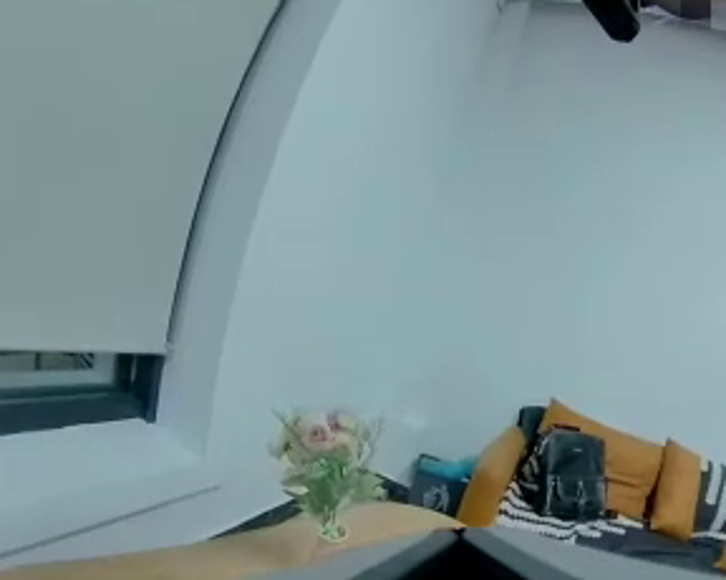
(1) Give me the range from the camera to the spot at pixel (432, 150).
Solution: around 148.1 cm
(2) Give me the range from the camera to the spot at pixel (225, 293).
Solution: around 92.4 cm
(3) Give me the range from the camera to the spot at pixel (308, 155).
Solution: around 98.1 cm
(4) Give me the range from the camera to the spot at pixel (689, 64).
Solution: around 121.8 cm
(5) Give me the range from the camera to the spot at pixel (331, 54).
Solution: around 93.6 cm
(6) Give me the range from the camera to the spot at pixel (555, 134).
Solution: around 149.1 cm
